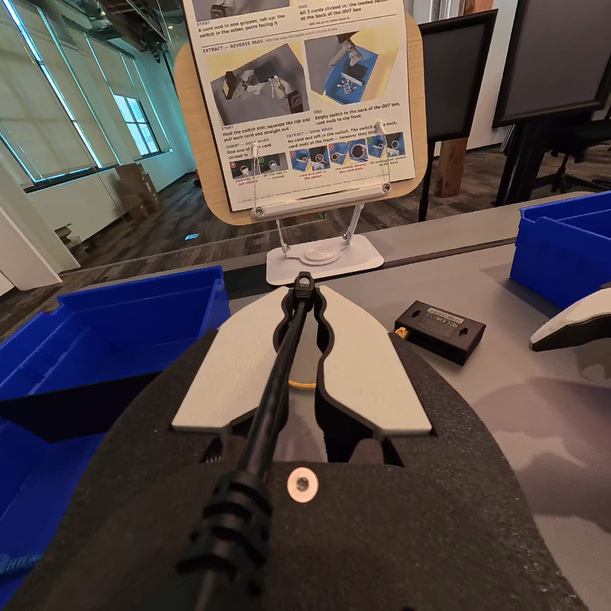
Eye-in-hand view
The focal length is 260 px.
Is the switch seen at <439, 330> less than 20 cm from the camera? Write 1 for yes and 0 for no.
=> 0
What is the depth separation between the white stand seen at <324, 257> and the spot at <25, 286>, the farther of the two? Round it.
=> 207 cm
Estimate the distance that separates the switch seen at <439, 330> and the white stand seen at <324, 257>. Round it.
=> 27 cm
